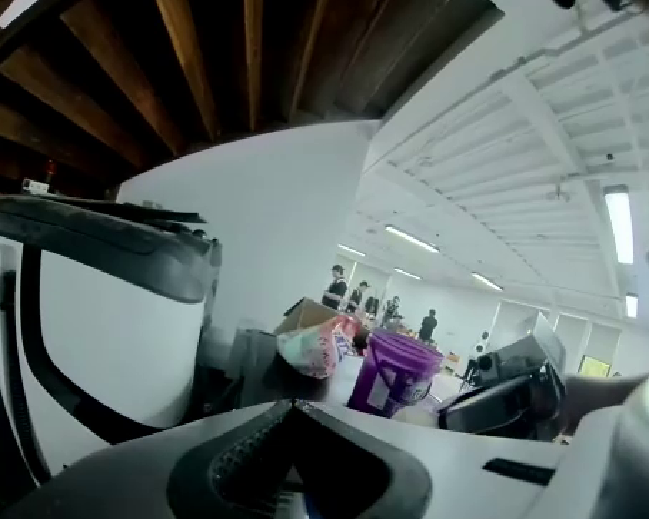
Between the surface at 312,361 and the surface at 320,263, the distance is 1220 mm.
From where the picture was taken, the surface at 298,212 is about 1581 mm away.
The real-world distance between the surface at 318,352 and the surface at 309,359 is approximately 27 mm.
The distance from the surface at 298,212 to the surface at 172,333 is 1363 mm.
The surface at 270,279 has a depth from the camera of 1542 mm.
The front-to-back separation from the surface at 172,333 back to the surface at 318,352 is 171 mm.
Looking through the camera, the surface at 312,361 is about 464 mm away.
